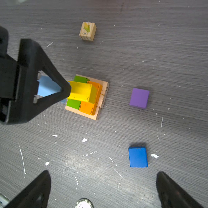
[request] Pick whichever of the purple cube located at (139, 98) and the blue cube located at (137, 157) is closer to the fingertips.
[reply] The blue cube.
